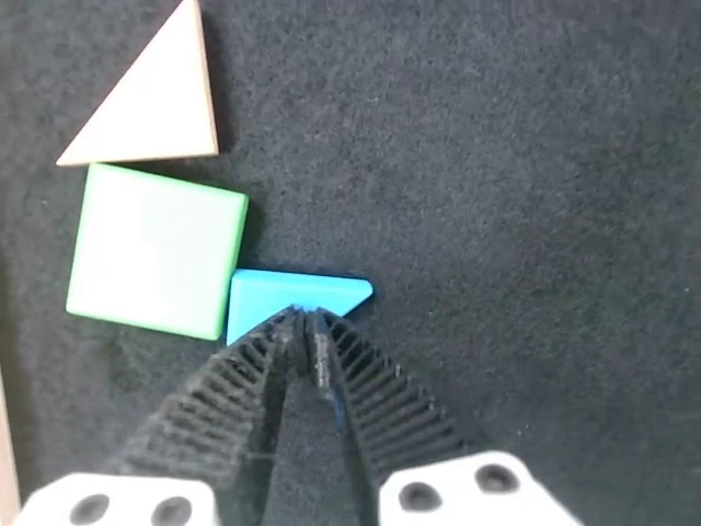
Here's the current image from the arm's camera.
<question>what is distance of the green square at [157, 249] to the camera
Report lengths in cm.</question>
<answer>roughly 11.8 cm</answer>
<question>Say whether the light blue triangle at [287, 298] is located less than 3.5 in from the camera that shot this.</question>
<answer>nope</answer>
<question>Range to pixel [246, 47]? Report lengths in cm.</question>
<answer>roughly 12.3 cm</answer>
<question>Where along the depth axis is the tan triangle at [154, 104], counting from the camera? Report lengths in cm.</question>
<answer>roughly 11.7 cm</answer>
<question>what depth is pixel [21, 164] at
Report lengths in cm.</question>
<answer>roughly 12.3 cm</answer>
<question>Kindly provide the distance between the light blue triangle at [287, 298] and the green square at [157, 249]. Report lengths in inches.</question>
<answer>roughly 1.3 in</answer>
